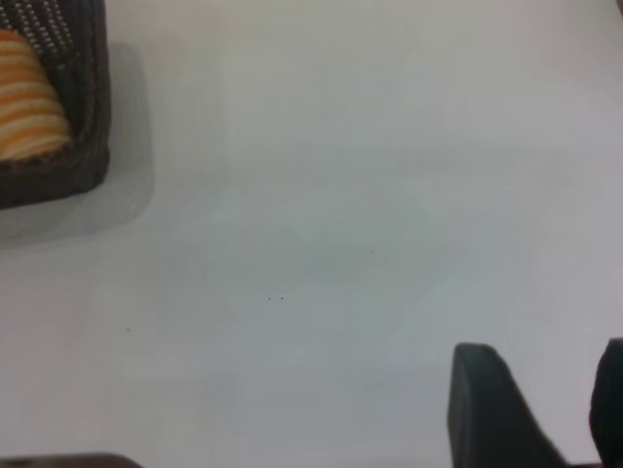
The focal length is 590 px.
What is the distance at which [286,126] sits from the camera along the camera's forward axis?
0.513 meters

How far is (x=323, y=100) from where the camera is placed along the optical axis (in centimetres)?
52.3

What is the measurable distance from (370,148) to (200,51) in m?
0.189

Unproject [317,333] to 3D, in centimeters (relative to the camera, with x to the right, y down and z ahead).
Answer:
(0.8, 6.9, 43.0)

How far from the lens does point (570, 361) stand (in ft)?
1.364

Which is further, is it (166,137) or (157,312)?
(166,137)

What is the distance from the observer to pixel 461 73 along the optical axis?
20.85 inches

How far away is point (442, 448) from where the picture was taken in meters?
0.394

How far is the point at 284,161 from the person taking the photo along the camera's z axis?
1.631 ft

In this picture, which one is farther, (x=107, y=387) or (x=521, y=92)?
(x=521, y=92)

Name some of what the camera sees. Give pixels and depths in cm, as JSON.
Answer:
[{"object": "bread", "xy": [29, 97], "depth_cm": 45.9}, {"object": "basket", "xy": [88, 97], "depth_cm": 41.2}]

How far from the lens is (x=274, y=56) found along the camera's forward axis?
54.7 cm

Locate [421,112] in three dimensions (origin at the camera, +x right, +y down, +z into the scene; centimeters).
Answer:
(9.9, -10.9, 51.3)

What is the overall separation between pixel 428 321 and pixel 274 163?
0.181 meters

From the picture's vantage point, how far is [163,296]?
0.448 metres

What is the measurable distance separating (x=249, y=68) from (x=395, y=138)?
0.495 ft

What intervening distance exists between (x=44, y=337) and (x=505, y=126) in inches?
15.84
